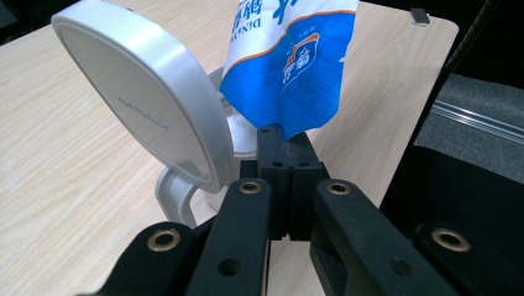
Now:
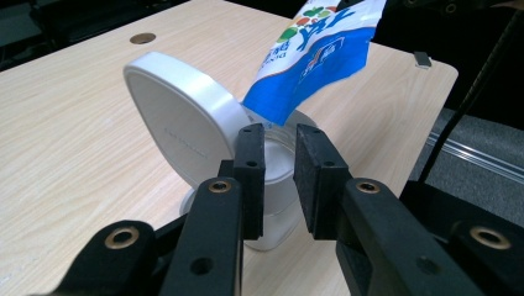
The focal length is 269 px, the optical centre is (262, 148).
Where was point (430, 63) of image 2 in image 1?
[428, 20]
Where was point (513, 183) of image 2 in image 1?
[514, 144]
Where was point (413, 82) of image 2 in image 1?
[410, 41]
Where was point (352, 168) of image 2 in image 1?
[348, 136]
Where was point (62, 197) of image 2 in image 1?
[40, 188]
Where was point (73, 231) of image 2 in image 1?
[54, 222]
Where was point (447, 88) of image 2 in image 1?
[447, 45]
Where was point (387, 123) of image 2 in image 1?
[384, 87]
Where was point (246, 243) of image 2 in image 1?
hidden
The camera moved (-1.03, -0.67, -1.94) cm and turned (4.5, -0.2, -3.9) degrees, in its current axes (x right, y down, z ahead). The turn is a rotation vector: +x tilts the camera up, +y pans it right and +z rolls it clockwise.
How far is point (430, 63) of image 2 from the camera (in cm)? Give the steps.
Match in image 1: (428, 20)
Lens distortion: small
With the camera's turn undone = (428, 20) rotated by (-4.5, 0.2, 3.9) degrees = (431, 56)
Disparity in y = 56 - 63 = -7 px, too small to triangulate
Depth by eye ~ 44.7 cm
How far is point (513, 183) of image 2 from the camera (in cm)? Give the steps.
Match in image 1: (514, 144)
Lens distortion: small
With the camera's turn undone = (514, 144) rotated by (-4.5, 0.2, 3.9) degrees = (516, 182)
Disparity in x = 516 - 513 = 3 px, too small to triangulate
Depth by eye ~ 105.5 cm
